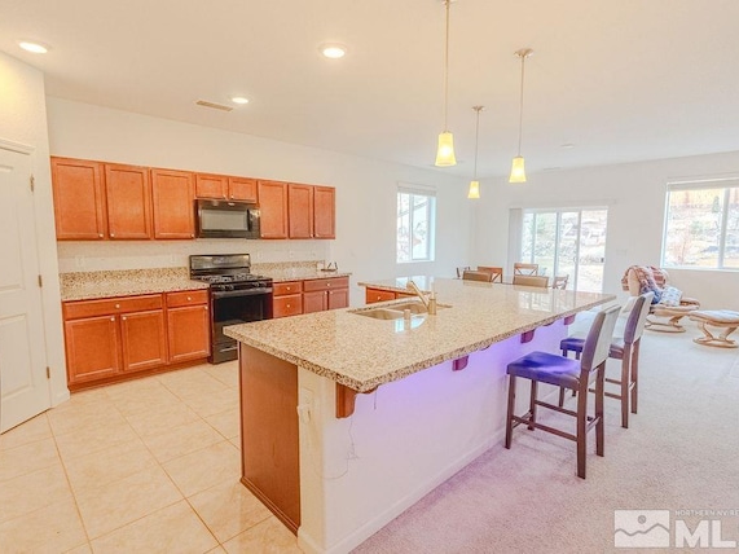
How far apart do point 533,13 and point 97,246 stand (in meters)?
4.04

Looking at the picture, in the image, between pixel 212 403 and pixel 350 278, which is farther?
pixel 350 278

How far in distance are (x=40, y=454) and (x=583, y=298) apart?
385cm

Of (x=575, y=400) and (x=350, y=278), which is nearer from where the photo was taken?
(x=575, y=400)

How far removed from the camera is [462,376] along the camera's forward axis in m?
2.34

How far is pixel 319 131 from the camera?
469 cm

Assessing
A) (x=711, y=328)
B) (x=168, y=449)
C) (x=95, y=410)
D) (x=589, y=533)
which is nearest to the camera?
(x=589, y=533)

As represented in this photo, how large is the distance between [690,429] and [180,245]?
4.80m

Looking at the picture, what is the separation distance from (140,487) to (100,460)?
0.46 m

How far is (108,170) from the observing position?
3.58 m

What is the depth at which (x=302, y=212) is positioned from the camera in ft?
16.8

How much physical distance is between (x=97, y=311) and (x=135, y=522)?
2.10 m

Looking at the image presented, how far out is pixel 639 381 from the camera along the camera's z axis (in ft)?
12.8

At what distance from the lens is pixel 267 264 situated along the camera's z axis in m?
5.16

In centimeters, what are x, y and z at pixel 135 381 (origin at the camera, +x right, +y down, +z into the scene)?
(-218, 97, 367)

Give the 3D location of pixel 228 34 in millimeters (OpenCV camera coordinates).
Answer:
(-878, -1505, 2469)

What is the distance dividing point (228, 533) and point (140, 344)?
238cm

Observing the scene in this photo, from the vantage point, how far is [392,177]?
21.8ft

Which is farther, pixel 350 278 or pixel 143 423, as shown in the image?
pixel 350 278

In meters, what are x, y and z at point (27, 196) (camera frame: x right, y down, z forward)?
(-2.50, -0.59, 2.87)

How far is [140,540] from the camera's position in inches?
70.3

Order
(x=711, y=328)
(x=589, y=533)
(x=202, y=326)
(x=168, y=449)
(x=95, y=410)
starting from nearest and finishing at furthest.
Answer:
(x=589, y=533) → (x=168, y=449) → (x=95, y=410) → (x=202, y=326) → (x=711, y=328)

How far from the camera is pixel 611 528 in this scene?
193cm
